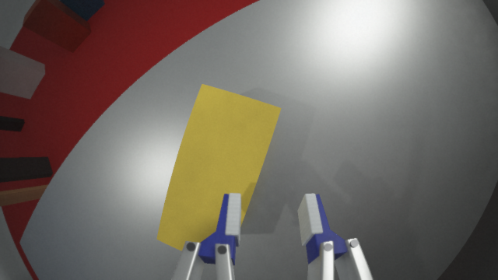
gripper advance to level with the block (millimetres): 26
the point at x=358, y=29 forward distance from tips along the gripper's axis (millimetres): 182
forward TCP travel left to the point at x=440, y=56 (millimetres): 179
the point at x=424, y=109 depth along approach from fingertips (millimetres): 112
